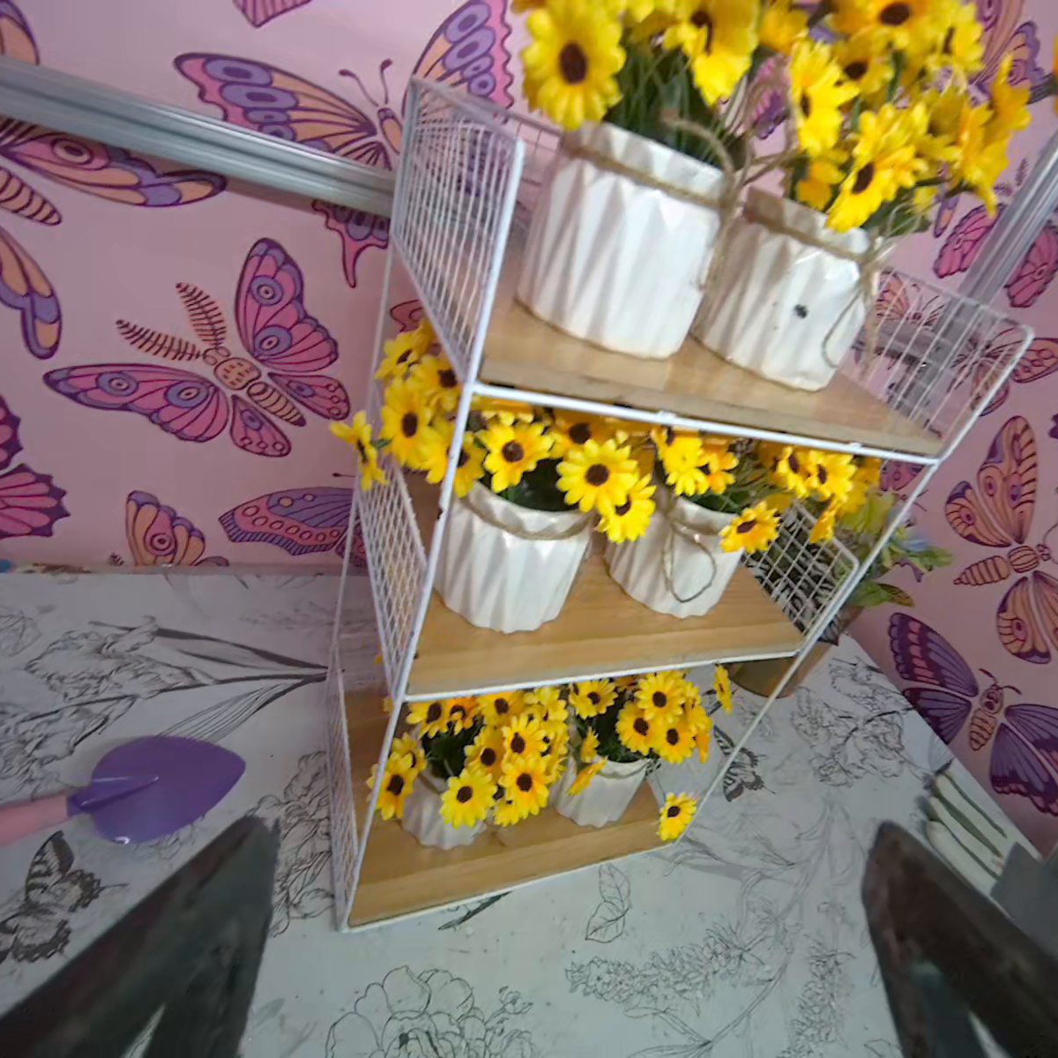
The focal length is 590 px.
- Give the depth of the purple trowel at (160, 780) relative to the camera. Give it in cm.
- 44.9 cm
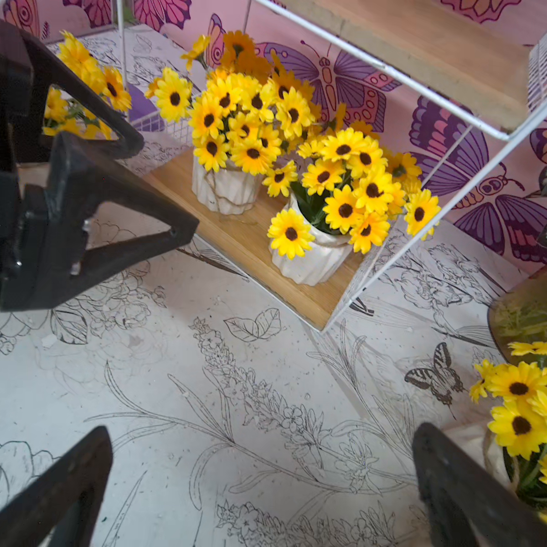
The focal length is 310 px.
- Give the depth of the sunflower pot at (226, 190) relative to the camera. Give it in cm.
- 36.5 cm
